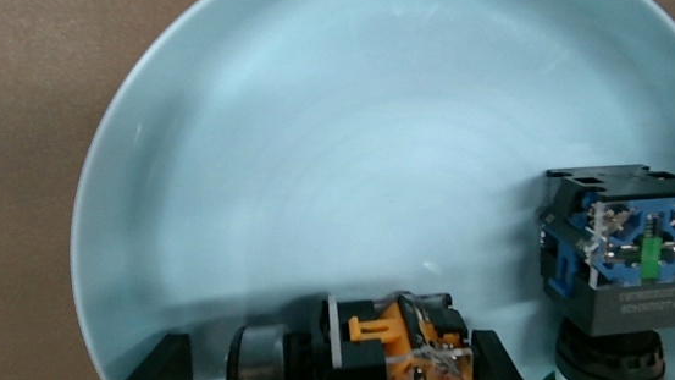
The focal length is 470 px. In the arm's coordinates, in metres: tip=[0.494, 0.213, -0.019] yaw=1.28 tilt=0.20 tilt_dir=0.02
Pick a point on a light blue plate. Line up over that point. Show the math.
Light blue plate: at (344, 126)
Going straight down, the gripper lands at: (334, 342)
Offset right in the image ≈ 0.006 m
Offset up in the image ≈ 0.077 m
Image right, in the arm's axes = (cos(yaw), sin(yaw)) = (cos(1.28), sin(1.28)) = (0.287, 0.958)
Image up, in the arm's axes = (-sin(yaw), cos(yaw)) = (-0.958, 0.287)
Move = offset right * image right + offset up * image up = 0.006 * (0.287, 0.958) + 0.077 * (-0.958, 0.287) = (-0.072, 0.028) m
New position = tip + move = (0.494, 0.213) + (-0.072, 0.028) = (0.422, 0.241) m
Distance to move = sqrt((-0.072)^2 + 0.028^2) = 0.077 m
Lined up to begin with (within 0.02 m)? 0.077 >= 0.02, so no
